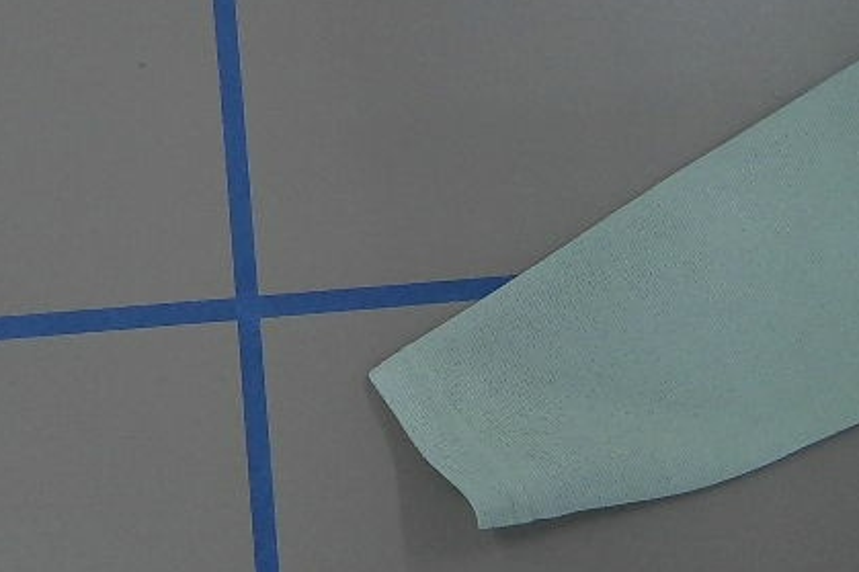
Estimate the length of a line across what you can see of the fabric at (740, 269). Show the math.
Physical size ≈ 13.6 cm
Opposite edges: (682, 171), (836, 430)
Size in the image = √((836 - 682)² + (430 - 171)²) = 301 px
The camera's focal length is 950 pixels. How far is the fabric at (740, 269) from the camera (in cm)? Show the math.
Distance = focal length · physical size / size in the image = 950 · 13.6 / 301 = 42.9 cm
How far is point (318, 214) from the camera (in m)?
0.427
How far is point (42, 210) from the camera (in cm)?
41.6
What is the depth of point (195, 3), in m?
0.434
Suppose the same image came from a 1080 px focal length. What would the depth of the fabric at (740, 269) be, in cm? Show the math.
Distance = focal length · physical size / size in the image = 1080 · 13.6 / 301 = 48.8 cm
